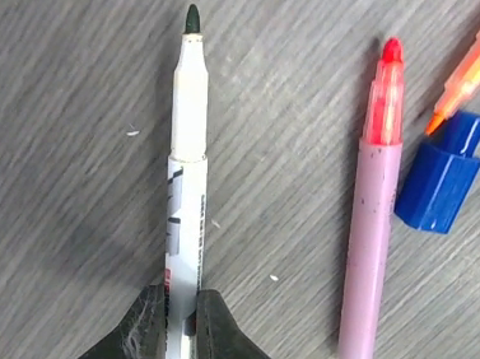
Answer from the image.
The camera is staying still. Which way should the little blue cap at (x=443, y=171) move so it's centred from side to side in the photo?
left
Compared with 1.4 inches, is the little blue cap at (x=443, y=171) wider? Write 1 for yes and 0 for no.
0
